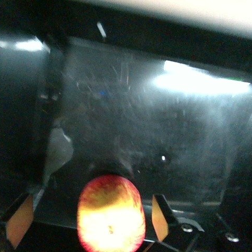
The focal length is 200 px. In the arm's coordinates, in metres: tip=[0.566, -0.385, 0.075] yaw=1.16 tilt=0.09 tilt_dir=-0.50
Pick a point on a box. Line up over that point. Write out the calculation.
Box: at (146, 105)
Where the gripper would land: (95, 185)
Error right in the image ≈ 0.055 m
Error up in the image ≈ 0.075 m
Image right, in the arm's axes = (cos(yaw), sin(yaw)) = (cos(1.16), sin(1.16)) = (0.399, 0.917)
Image up, in the arm's axes = (-sin(yaw), cos(yaw)) = (-0.917, 0.399)
Move = error right × image right + error up × image up = 0.055 × (0.399, 0.917) + 0.075 × (-0.917, 0.399) = (-0.047, 0.080) m
New position = tip + move = (0.566, -0.385) + (-0.047, 0.080) = (0.519, -0.305) m
Length of the move = √((-0.047)² + 0.080²) = 0.093 m
Lined up before moving (within 0.02 m)? 0.093 ≥ 0.02, so no
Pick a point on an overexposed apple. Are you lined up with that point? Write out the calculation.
Overexposed apple: at (112, 214)
Where the gripper would land: (95, 185)
Error right in the image ≈ 0.015 m
Error up in the image ≈ -0.015 m
Image right, in the arm's axes = (cos(yaw), sin(yaw)) = (cos(1.16), sin(1.16)) = (0.399, 0.917)
Image up, in the arm's axes = (-sin(yaw), cos(yaw)) = (-0.917, 0.399)
Move = error right × image right + error up × image up = 0.015 × (0.399, 0.917) + (-0.015) × (-0.917, 0.399) = (0.020, 0.008) m
New position = tip + move = (0.566, -0.385) + (0.020, 0.008) = (0.586, -0.377) m
Length of the move = √(0.020² + 0.008²) = 0.022 m
Lined up (within 0.02 m)? 0.022 ≥ 0.02, so no
